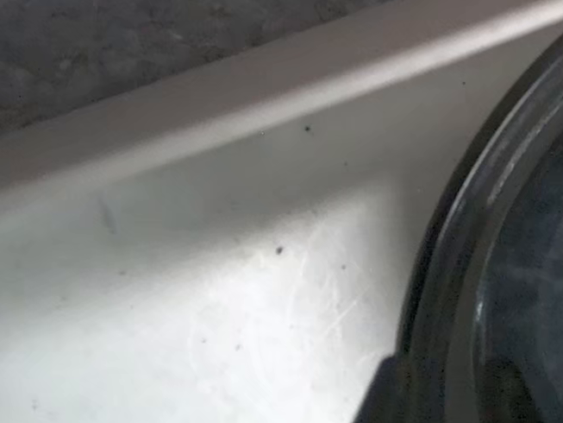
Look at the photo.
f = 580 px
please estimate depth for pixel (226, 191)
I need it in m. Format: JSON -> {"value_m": 0.137}
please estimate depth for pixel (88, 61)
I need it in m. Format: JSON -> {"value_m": 0.131}
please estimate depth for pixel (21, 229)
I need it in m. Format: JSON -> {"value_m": 0.142}
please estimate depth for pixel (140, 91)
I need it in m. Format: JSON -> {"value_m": 0.127}
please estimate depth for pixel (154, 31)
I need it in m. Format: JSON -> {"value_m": 0.128}
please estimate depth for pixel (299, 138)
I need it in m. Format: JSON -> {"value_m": 0.132}
